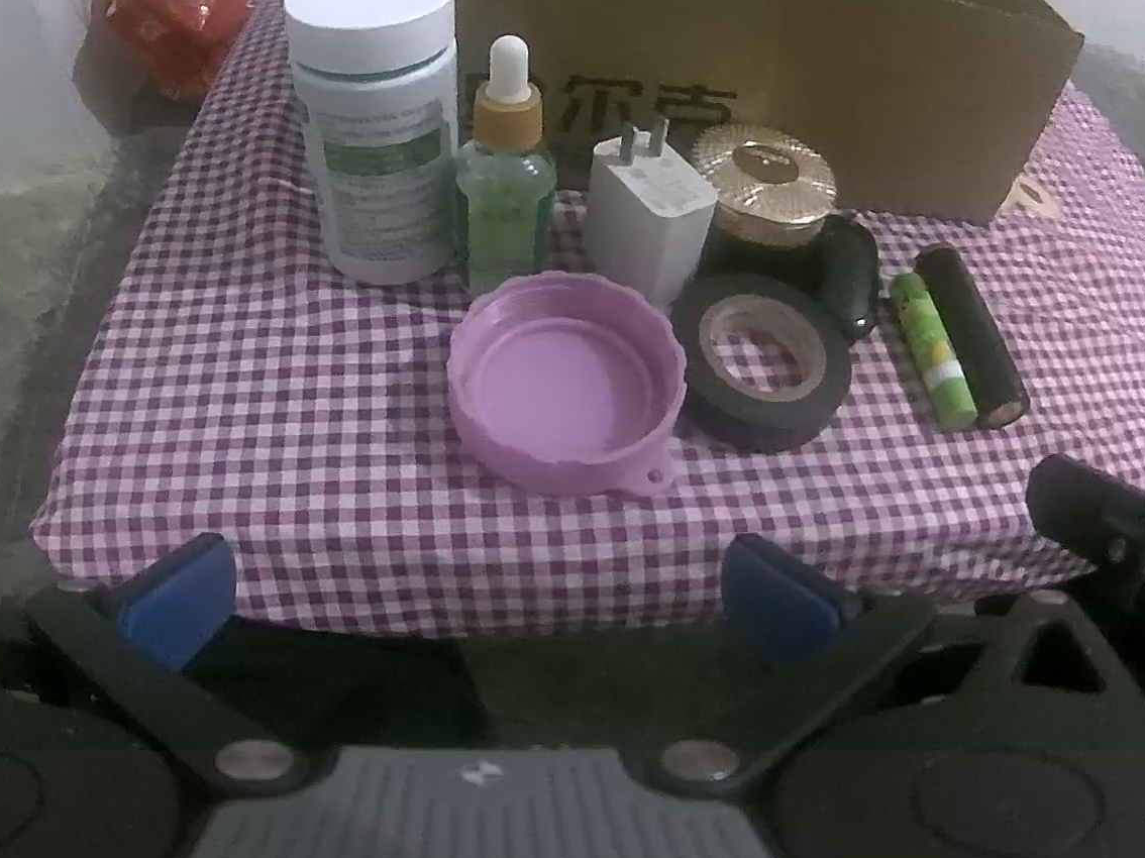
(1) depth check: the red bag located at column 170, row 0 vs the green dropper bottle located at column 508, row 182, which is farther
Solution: The red bag, it's more distant.
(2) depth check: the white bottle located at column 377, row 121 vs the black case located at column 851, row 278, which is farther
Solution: The black case, it's more distant.
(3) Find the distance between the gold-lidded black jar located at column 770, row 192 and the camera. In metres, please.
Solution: Somewhere near 0.258m.
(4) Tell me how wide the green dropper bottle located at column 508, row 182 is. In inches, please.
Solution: Approximately 1.2in.
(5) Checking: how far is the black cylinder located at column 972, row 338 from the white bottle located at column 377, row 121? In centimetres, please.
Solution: It comes to 24.3cm.
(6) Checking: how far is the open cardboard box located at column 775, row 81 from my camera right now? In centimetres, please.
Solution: I'd estimate 26.5cm.
